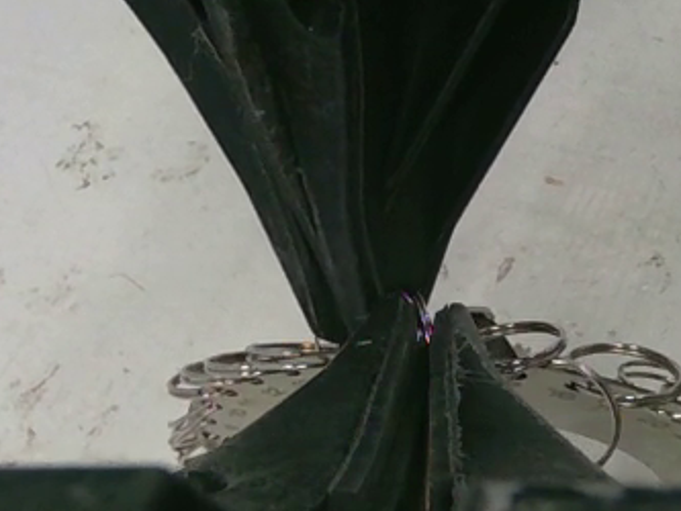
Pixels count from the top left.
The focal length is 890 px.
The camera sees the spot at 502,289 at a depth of 31.6 cm.
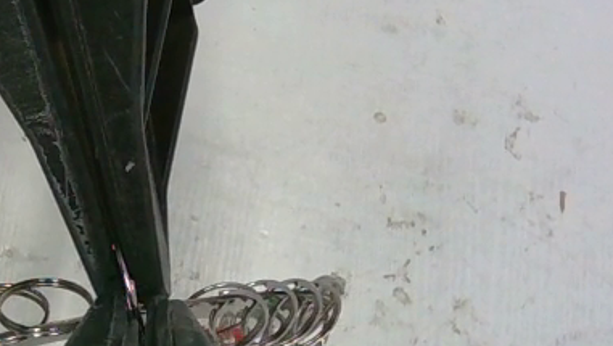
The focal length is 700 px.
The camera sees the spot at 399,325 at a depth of 36.7 cm.
